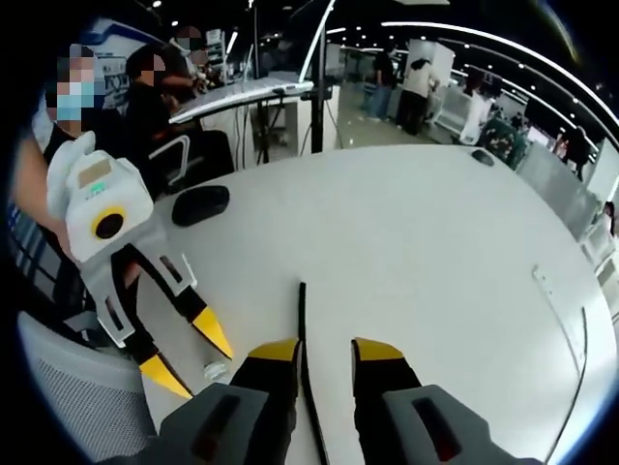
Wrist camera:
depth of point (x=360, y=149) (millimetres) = 433
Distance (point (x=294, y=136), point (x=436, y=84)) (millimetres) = 2289
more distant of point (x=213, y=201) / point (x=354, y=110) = point (x=354, y=110)
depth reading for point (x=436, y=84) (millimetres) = 1897
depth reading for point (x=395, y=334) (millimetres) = 175
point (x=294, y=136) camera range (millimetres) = 1679
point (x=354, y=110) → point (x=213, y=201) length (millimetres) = 3994
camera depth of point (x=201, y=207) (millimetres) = 253
